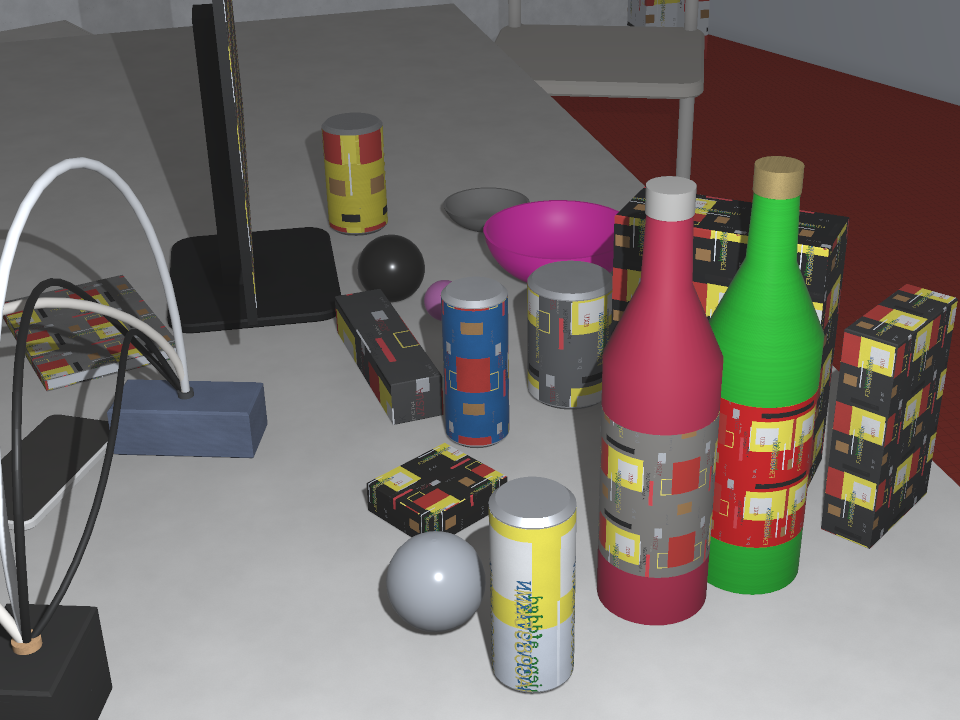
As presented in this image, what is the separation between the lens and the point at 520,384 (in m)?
1.227

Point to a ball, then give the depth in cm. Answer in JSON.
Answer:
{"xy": [391, 267], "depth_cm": 133.7}

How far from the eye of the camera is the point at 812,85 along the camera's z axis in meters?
4.114

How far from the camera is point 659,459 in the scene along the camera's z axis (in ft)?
2.854

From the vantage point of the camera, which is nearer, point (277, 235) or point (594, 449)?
point (594, 449)

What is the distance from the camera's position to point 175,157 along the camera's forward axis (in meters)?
1.763

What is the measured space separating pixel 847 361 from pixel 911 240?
227.6 centimetres

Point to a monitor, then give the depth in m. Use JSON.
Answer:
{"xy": [279, 254], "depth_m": 1.463}

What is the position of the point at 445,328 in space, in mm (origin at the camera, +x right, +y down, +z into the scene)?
(-27, -25, 1093)

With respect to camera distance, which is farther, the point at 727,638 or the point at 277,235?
the point at 277,235

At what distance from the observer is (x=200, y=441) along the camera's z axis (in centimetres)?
112.2

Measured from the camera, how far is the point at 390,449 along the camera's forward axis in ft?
3.726

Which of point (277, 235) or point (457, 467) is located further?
point (277, 235)

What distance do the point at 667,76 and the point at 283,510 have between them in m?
1.818

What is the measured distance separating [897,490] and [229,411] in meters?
0.518

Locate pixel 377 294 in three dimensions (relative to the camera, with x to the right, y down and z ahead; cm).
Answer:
(-9.7, -6.2, 130.4)

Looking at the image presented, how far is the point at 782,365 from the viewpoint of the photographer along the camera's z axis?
0.874 m

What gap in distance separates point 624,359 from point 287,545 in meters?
0.316

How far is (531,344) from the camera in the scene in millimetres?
1178
